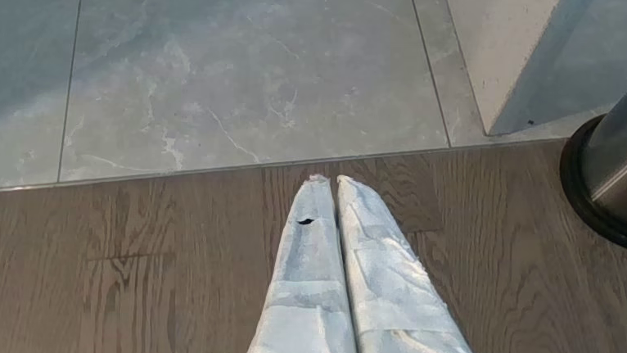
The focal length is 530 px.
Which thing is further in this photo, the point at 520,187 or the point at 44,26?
the point at 44,26

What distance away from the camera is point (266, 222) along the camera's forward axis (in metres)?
0.774

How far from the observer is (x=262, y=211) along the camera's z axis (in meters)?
0.781

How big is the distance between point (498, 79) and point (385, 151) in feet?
0.620

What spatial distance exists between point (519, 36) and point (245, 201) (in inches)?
17.04

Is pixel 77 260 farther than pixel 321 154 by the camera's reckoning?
No

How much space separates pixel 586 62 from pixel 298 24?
491 mm

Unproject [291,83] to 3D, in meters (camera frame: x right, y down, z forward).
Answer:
(-0.039, -0.151, 0.901)

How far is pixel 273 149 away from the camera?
0.835 m

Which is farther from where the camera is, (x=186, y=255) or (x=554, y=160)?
(x=554, y=160)

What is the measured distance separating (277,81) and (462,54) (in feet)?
1.042

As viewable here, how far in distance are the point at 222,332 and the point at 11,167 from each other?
42.8 cm

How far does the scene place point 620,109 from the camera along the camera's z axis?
0.711m

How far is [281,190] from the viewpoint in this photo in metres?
0.800

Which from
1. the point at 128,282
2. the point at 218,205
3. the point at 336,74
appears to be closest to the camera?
the point at 128,282

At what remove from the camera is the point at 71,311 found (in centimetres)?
69.9

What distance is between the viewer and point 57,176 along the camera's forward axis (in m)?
0.802

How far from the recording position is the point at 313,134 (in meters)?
0.851

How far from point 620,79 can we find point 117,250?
0.843 m

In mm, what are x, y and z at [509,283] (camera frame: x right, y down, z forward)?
(267, 148, 737)

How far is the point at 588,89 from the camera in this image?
906 mm

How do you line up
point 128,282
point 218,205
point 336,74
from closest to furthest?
point 128,282 → point 218,205 → point 336,74

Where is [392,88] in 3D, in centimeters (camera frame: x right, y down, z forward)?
(12.7, -14.3, 90.1)
